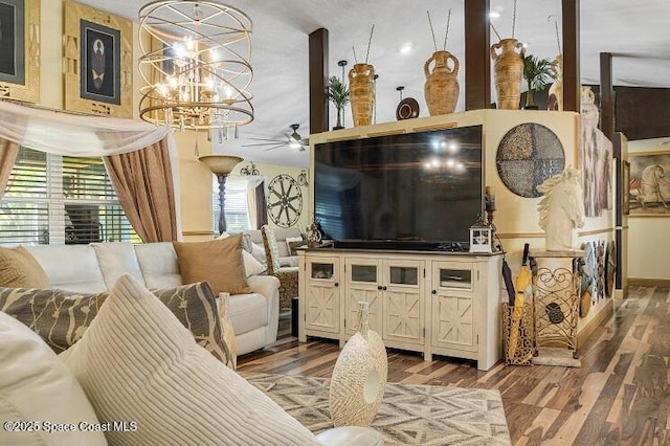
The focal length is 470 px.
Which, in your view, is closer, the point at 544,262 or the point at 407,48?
the point at 544,262

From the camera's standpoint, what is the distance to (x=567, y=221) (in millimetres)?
3791

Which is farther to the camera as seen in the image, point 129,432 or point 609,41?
point 609,41

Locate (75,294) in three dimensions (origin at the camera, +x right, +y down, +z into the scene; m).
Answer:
(-0.59, 0.16, 1.07)

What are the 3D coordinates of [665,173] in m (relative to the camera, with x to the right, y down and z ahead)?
(5.71, -0.86, 8.15)

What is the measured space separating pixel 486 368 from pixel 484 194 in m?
1.38

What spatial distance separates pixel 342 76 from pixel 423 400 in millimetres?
4561

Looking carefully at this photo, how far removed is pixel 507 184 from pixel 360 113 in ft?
5.32

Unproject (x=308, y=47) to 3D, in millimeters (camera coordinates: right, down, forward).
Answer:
(-297, -1952, 5250)

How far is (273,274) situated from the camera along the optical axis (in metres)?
5.99

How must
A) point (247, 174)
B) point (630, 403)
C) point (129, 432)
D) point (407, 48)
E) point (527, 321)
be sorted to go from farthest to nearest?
point (247, 174) > point (407, 48) > point (527, 321) > point (630, 403) > point (129, 432)

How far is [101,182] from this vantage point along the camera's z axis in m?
4.43

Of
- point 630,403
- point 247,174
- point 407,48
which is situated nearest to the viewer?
point 630,403

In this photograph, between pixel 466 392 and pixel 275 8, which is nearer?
pixel 466 392

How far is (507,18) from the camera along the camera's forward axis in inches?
210

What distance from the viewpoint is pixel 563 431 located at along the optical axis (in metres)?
2.54

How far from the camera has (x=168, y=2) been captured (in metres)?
2.31

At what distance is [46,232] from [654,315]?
22.0ft

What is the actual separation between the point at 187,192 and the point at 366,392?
327 centimetres

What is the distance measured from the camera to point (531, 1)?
489cm

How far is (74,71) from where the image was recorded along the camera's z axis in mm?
4059

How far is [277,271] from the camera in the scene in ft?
19.7

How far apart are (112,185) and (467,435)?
364 cm
